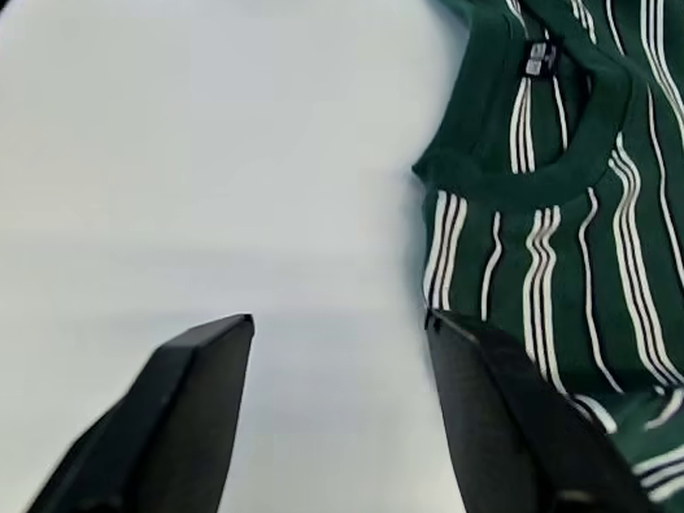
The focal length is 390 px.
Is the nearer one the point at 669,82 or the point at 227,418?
the point at 227,418

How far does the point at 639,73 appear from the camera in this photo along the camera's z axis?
0.601ft

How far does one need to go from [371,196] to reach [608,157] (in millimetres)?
101

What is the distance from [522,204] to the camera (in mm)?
152

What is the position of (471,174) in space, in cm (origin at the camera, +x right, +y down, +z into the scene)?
(5.1, -3.2, 15.5)

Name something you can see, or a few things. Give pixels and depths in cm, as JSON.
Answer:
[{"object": "shirt", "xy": [589, 194], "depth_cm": 15.6}]

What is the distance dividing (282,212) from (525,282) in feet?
0.303

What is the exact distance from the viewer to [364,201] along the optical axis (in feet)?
0.502

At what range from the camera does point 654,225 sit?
5.99 inches

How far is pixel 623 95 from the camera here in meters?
0.173

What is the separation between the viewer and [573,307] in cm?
13.6

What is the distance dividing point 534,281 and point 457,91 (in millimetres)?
88

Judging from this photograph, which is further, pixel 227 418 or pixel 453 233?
pixel 453 233

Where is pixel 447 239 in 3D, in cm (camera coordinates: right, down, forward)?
(3.8, -0.6, 14.3)

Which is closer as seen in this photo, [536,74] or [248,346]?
[248,346]

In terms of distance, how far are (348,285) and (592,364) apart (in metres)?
0.086

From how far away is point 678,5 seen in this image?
0.663 ft

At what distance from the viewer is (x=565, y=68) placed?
0.598 ft
